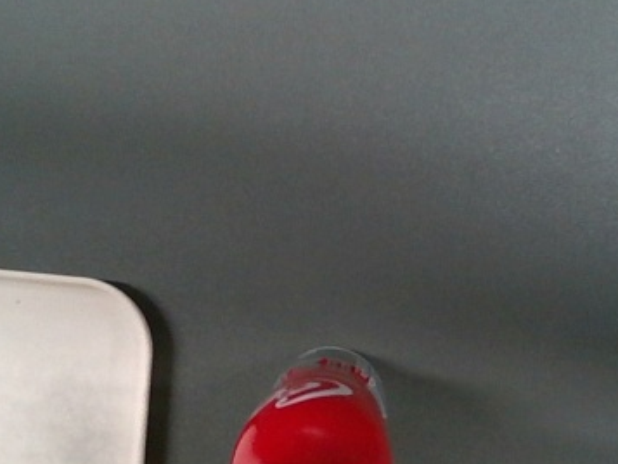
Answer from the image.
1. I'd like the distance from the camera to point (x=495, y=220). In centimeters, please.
30.8
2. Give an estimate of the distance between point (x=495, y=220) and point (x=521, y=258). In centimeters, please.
2.1
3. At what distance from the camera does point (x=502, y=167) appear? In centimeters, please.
30.9
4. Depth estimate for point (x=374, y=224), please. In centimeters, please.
31.2
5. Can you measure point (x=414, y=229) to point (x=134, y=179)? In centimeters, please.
13.5
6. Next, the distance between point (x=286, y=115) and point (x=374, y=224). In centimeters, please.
6.6
